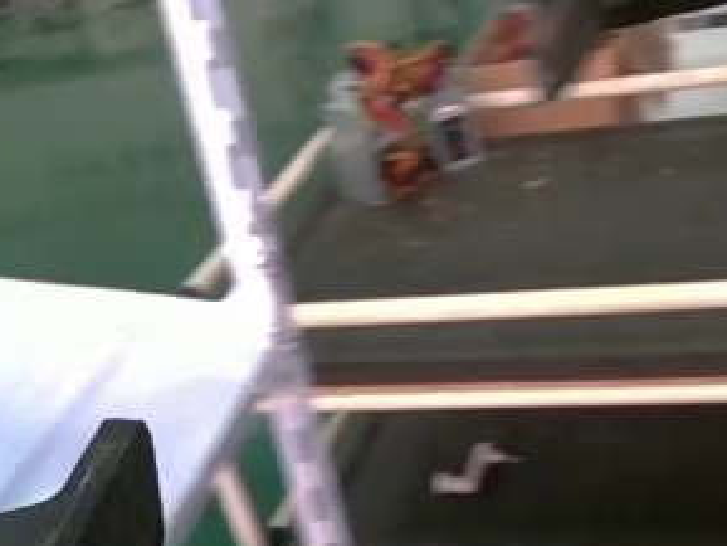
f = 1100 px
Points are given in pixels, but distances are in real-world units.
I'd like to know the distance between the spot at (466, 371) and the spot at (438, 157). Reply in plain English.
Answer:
Straight-line distance, the spot at (466, 371) to the spot at (438, 157): 0.52 m.
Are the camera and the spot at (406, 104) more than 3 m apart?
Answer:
No.
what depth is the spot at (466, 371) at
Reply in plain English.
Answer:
Looking through the camera, the spot at (466, 371) is about 1.16 m away.
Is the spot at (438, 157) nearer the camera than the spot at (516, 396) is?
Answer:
No.
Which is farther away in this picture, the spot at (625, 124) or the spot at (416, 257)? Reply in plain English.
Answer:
Checking the spot at (625, 124) against the spot at (416, 257), the farther from the camera turns out to be the spot at (625, 124).
